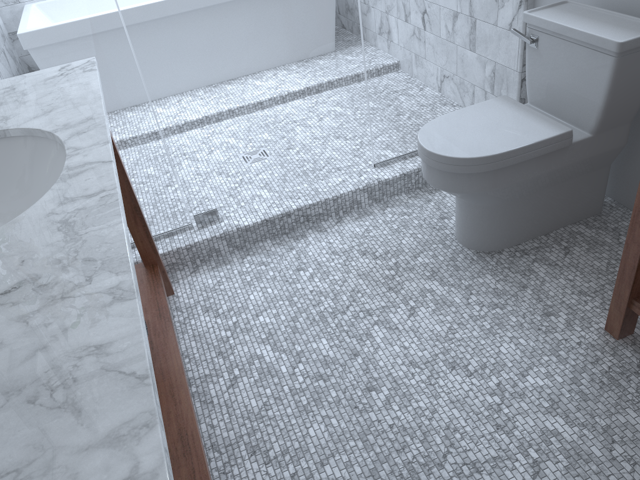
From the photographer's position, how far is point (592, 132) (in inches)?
72.4

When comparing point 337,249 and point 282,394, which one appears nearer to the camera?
point 282,394

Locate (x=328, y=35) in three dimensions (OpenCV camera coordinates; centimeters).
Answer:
(8, -186, 506)

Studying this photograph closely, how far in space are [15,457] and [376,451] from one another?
1076 millimetres

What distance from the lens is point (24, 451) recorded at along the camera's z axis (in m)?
0.58

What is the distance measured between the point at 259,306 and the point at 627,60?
4.67 ft

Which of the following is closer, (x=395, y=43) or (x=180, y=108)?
(x=180, y=108)

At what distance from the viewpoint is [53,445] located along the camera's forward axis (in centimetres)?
58

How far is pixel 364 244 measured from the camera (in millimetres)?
2206

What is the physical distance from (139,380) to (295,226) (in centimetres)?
171

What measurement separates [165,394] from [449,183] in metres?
1.09

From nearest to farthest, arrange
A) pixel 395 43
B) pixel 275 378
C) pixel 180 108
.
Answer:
pixel 275 378 < pixel 180 108 < pixel 395 43

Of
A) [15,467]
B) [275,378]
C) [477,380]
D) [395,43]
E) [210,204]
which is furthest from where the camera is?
[395,43]

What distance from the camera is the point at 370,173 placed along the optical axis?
243cm

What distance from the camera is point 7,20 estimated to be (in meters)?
5.14

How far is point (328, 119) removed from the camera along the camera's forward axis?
4462 mm

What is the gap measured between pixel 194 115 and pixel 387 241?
9.24 ft

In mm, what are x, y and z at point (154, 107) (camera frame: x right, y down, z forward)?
(-1401, -1120, 4696)

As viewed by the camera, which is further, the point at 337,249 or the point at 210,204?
the point at 210,204

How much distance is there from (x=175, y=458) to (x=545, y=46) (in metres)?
1.74

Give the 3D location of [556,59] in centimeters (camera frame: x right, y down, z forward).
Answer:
(80, -61, 188)

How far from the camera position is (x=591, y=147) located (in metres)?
1.87

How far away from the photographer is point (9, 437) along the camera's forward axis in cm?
59
